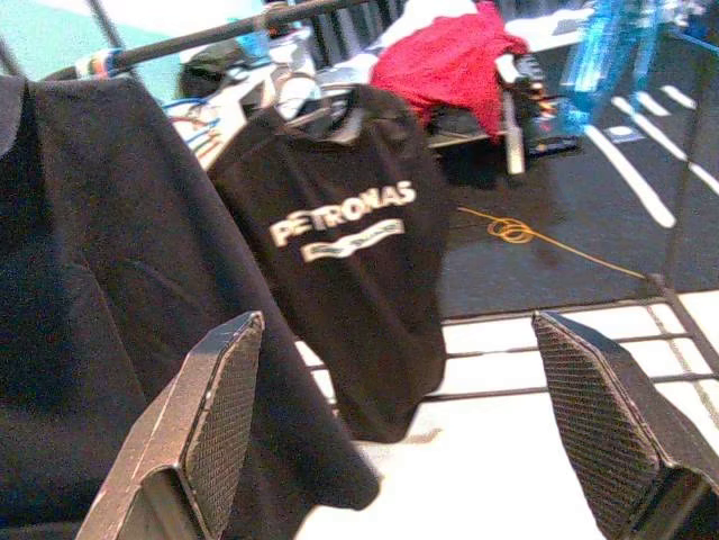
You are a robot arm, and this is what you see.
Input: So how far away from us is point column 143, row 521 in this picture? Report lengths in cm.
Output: 6.5 centimeters
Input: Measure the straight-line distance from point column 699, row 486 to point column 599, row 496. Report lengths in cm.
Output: 1.9 centimeters
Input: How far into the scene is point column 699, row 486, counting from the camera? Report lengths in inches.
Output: 2.7 inches
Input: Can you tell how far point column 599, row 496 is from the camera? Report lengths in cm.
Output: 8.3 centimeters
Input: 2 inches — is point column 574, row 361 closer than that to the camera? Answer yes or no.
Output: no
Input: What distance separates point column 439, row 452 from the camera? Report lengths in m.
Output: 1.002 meters
